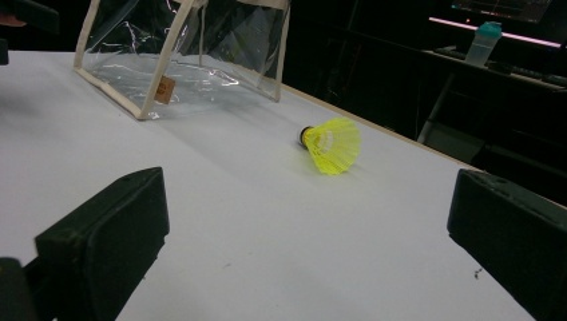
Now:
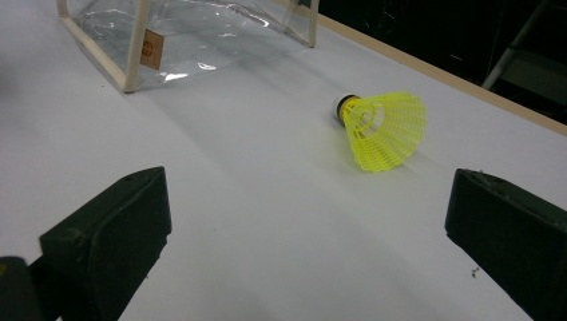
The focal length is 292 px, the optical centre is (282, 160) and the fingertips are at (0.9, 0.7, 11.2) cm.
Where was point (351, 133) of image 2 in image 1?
[311, 151]
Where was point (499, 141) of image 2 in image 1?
[412, 162]
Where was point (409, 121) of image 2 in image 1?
[349, 140]
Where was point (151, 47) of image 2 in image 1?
[165, 88]
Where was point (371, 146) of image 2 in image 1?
[325, 158]
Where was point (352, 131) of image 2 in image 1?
[312, 150]
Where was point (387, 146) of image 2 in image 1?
[336, 158]
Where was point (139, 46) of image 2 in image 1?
[156, 86]
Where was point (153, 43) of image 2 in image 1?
[166, 85]
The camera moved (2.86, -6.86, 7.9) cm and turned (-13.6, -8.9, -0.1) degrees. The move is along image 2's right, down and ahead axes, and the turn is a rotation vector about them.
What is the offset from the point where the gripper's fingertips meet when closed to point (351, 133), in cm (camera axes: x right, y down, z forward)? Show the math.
Match in image 1: (311, 151)
Lens distortion: small
Without the rotation = (311, 151) rotated by (13.6, 8.9, 0.1) degrees = (360, 78)
Parallax in y = 78 - 133 = -55 px
Pixels from centre = 78 - 160 = -82 px
Depth = (focal length * move down - pixels from centre * move ahead) / parallax = (292 * (-6.86) - (-82) * 7.9) / (-55) = (-2003.12 - (-647.8)) / (-55) = -1355.32 / (-55) = 24.6 cm
Right of the camera = (x - centre x) * depth / focal length = (351 - 282) * 24.6 / 292 = 5.8 cm
Down from the camera = (y - centre y) * depth / focal length = (133 - 160) * 24.6 / 292 = -2.3 cm
Offset = (right, down, depth) - fingertips = (5.8, -2.3, 24.6) - (0.9, 0.7, 11.2) = (4.9, -3.0, 13.4) cm
Between the fingers? no
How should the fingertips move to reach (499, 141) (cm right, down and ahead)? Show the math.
Match in image 1: (412, 162)
Lens distortion: small
Without the rotation = (412, 162) rotated by (13.6, 8.9, 0.1) degrees = (476, 89)
Parallax in y = 89 - 141 = -52 px
Pixels from centre = 89 - 160 = -71 px
Depth = (focal length * move down - pixels from centre * move ahead) / parallax = (292 * (-6.86) - (-71) * 7.9) / (-52) = (-2003.12 - (-560.9)) / (-52) = -1442.22 / (-52) = 27.7 cm
Right of the camera ~ 20.8 cm
Down from the camera ~ -1.8 cm
Offset = (right, down, depth) - fingertips = (20.8, -1.8, 27.7) - (0.9, 0.7, 11.2) = (19.9, -2.5, 16.5) cm
Between the fingers? no
